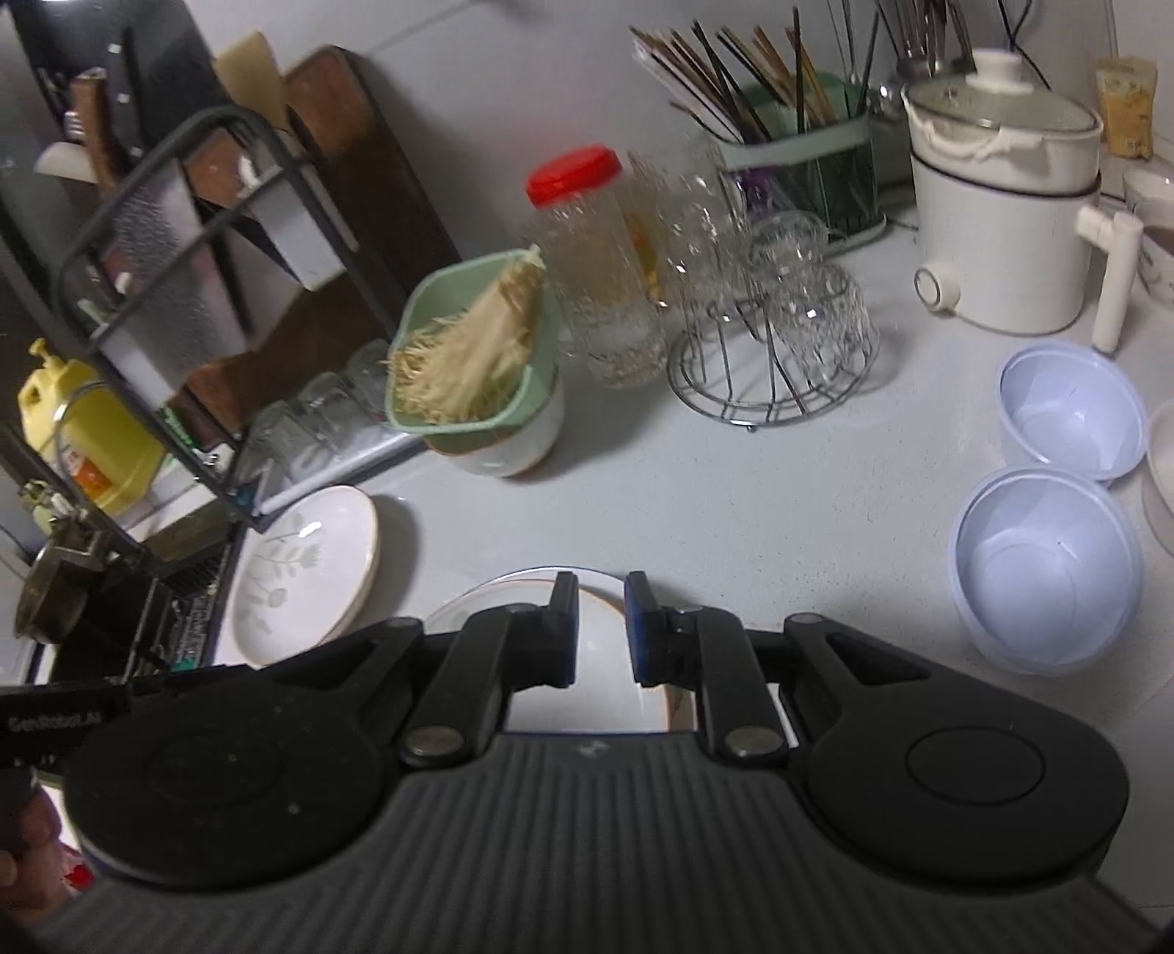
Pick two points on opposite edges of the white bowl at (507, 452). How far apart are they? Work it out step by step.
Real size ~ 9.1 cm
Edges: (455, 464), (564, 409)
Apparent size = sqrt((564 - 455)**2 + (464 - 409)**2) = 122 px
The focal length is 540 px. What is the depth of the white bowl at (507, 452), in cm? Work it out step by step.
Depth = focal length * real size / apparent size = 540 * 9.1 / 122 = 40.3 cm
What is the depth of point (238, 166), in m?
0.319
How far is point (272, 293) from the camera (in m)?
0.394
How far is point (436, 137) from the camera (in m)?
0.457
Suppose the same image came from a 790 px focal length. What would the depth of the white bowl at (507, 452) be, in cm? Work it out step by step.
Depth = focal length * real size / apparent size = 790 * 9.1 / 122 = 58.9 cm
